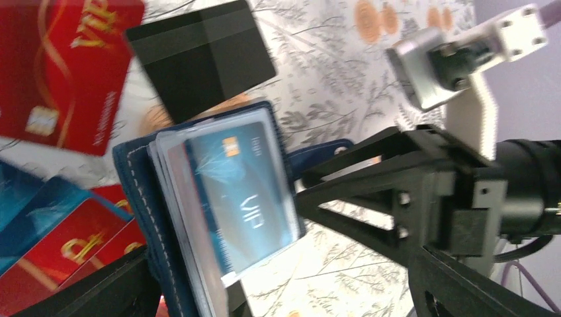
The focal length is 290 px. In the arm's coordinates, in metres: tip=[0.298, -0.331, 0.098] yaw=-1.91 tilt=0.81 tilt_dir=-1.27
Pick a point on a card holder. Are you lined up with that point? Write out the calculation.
Card holder: pixel (133, 163)
Spot straight below the gripper: (187, 219)
Offset right in the image ≈ -0.043 m
Offset up in the image ≈ 0.034 m
Image right, in the arm's axes = (cos(yaw), sin(yaw)) = (cos(-1.91), sin(-1.91)) = (-0.333, -0.943)
Image up, in the arm's axes = (-sin(yaw), cos(yaw)) = (0.943, -0.333)
Move = offset right × image right + offset up × image up = -0.043 × (-0.333, -0.943) + 0.034 × (0.943, -0.333) = (0.046, 0.029) m
Goal = tip + move = (0.298, -0.331) + (0.046, 0.029) = (0.344, -0.302) m
Length of the move = √(0.046² + 0.029²) = 0.054 m
Lined up (within 0.02 m)? 0.054 ≥ 0.02, so no
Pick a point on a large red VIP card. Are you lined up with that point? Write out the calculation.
Large red VIP card: pixel (32, 281)
Spot straight below the gripper: (187, 219)
Offset right in the image ≈ -0.068 m
Offset up in the image ≈ -0.017 m
Image right, in the arm's axes = (cos(yaw), sin(yaw)) = (cos(-1.91), sin(-1.91)) = (-0.333, -0.943)
Image up, in the arm's axes = (-sin(yaw), cos(yaw)) = (0.943, -0.333)
Move = offset right × image right + offset up × image up = -0.068 × (-0.333, -0.943) + (-0.017) × (0.943, -0.333) = (0.007, 0.070) m
Goal = tip + move = (0.298, -0.331) + (0.007, 0.070) = (0.305, -0.261) m
Length of the move = √(0.007² + 0.070²) = 0.070 m
Lined up (within 0.02 m)? 0.070 ≥ 0.02, so no
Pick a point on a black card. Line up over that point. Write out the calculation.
Black card: pixel (199, 49)
Spot straight below the gripper: (187, 219)
Offset right in the image ≈ 0.008 m
Offset up in the image ≈ 0.100 m
Image right, in the arm's axes = (cos(yaw), sin(yaw)) = (cos(-1.91), sin(-1.91)) = (-0.333, -0.943)
Image up, in the arm's axes = (-sin(yaw), cos(yaw)) = (0.943, -0.333)
Move = offset right × image right + offset up × image up = 0.008 × (-0.333, -0.943) + 0.100 × (0.943, -0.333) = (0.092, -0.041) m
Goal = tip + move = (0.298, -0.331) + (0.092, -0.041) = (0.390, -0.372) m
Length of the move = √(0.092² + (-0.041)²) = 0.101 m
Lined up before moving (within 0.02 m)? 0.101 ≥ 0.02, so no
